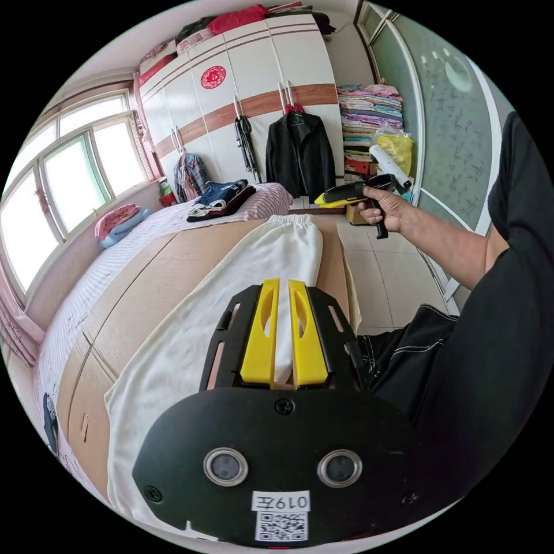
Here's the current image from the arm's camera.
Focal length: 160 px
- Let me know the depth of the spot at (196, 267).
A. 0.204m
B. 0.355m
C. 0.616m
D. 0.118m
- C. 0.616m
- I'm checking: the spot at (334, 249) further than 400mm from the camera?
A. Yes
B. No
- A. Yes
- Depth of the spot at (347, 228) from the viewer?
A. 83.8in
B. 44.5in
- A. 83.8in
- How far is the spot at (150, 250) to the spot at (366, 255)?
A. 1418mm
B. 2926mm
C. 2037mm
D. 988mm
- C. 2037mm
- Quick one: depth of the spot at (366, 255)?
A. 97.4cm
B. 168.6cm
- B. 168.6cm
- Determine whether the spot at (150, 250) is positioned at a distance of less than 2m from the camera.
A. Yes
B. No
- A. Yes
